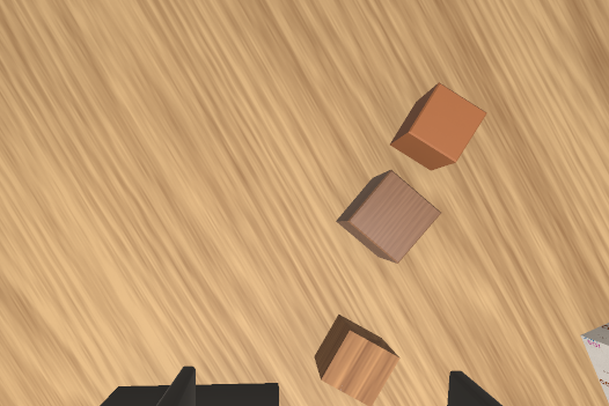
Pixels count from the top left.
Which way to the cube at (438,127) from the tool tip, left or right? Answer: right
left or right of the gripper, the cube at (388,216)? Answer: right
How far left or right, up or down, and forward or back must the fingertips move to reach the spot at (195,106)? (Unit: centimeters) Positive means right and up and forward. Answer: -7, +13, +11
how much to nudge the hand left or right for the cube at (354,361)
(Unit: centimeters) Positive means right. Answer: +3
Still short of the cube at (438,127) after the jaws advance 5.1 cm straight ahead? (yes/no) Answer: Yes
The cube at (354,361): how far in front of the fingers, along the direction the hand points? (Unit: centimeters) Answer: 7
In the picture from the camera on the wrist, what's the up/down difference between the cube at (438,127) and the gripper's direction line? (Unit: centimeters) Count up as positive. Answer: +11
